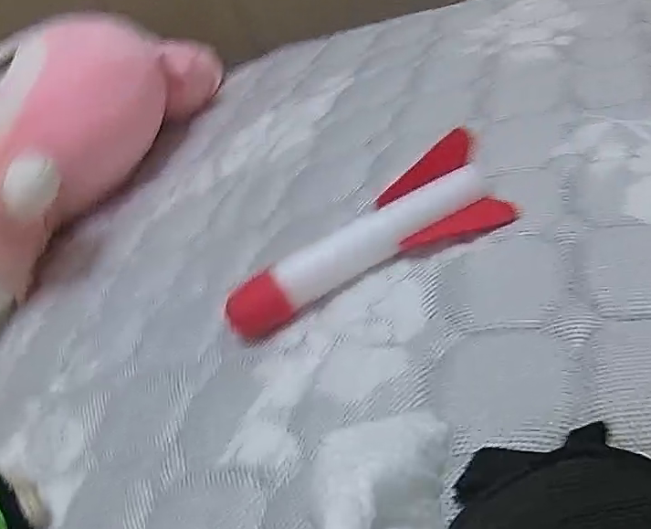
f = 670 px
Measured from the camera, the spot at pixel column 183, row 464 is 35 centimetres away.
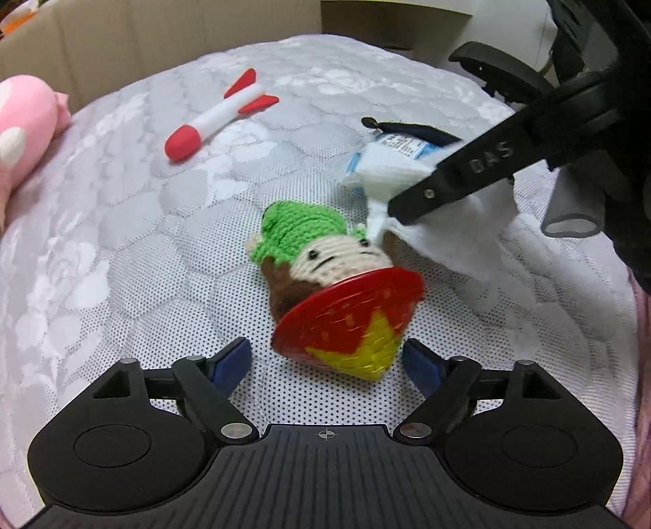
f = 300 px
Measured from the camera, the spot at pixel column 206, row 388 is 8 centimetres away.
